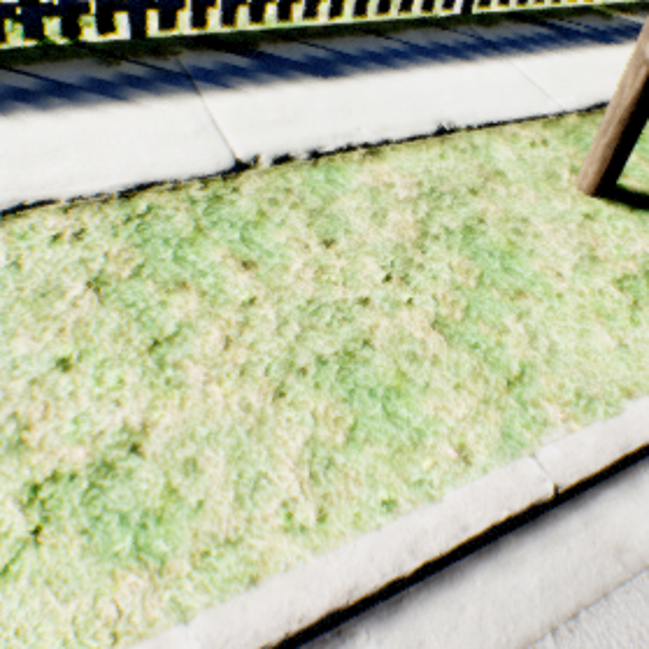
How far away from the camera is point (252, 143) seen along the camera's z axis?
156 inches

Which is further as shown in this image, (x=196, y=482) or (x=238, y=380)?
(x=238, y=380)

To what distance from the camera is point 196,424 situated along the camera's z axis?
2835mm

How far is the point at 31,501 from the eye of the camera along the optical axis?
2.60 meters

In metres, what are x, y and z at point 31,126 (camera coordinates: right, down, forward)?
(-1.42, -1.00, 3.82)

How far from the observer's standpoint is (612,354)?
3.28 meters

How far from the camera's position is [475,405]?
119 inches

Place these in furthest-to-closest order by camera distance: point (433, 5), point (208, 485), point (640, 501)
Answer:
1. point (433, 5)
2. point (640, 501)
3. point (208, 485)

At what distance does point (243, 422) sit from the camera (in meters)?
2.86

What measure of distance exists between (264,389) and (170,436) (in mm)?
373

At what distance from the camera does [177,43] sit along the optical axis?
14.8ft

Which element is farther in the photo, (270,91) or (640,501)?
(270,91)

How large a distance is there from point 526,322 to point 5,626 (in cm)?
221

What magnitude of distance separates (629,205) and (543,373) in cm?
148

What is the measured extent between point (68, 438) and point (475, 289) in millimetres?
1787

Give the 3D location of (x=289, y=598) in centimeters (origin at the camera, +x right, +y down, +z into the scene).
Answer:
(-9, 82, 248)

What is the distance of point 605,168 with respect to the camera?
12.7ft

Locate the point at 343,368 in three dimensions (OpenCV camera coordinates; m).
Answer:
(0.09, 0.16, 3.06)

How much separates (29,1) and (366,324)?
8.91ft

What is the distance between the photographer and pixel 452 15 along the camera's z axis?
531 centimetres

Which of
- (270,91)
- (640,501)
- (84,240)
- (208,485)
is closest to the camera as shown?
(208,485)

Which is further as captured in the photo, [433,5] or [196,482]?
[433,5]

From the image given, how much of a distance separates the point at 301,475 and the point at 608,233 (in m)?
2.18
